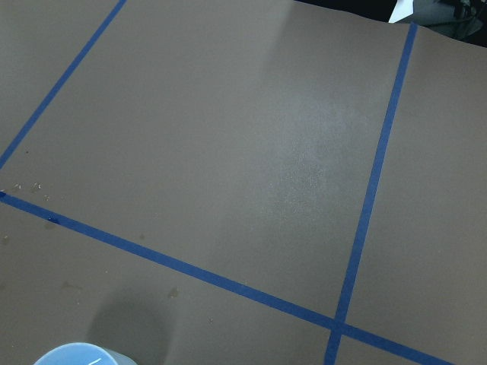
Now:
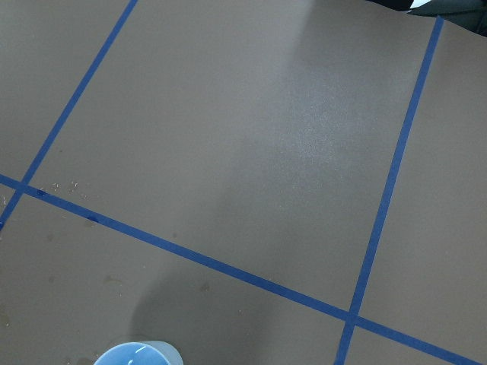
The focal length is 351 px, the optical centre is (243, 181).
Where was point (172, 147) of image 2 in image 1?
[144, 147]
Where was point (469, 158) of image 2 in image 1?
[455, 155]
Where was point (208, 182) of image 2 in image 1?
[181, 182]
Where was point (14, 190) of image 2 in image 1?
out of view
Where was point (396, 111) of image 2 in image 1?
[375, 110]
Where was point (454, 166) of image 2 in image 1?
[440, 163]
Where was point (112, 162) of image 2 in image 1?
[80, 162]
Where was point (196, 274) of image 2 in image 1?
[164, 279]
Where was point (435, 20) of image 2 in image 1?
[409, 26]
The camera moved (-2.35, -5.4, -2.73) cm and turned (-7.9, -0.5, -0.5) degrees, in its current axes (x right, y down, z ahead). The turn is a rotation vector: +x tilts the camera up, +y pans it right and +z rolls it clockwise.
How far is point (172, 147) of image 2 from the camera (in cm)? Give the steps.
In image 1: (144, 147)
Lens distortion: small
Corrected for the turn = (144, 147) rotated by (7.9, 0.5, 0.5) degrees = (146, 96)
Shift in y = 96 - 147 = -51 px
Pixels from centre = 96 - 181 = -85 px
Depth = (focal length × move down - pixels from centre × move ahead) / shift = (351 × (-5.4) - (-85) × (-2.73)) / (-51) = (-1895.4 - 232.05) / (-51) = -2127.45 / (-51) = 41.7 cm
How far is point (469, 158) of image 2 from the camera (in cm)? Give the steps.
In image 1: (455, 155)
Lens distortion: small
Corrected for the turn = (455, 155) rotated by (7.9, 0.5, 0.5) degrees = (464, 107)
Shift in y = 107 - 158 = -51 px
Pixels from centre = 107 - 181 = -74 px
Depth = (focal length × move down - pixels from centre × move ahead) / shift = (351 × (-5.4) - (-74) × (-2.73)) / (-51) = (-1895.4 - 202.02) / (-51) = -2097.42 / (-51) = 41.1 cm
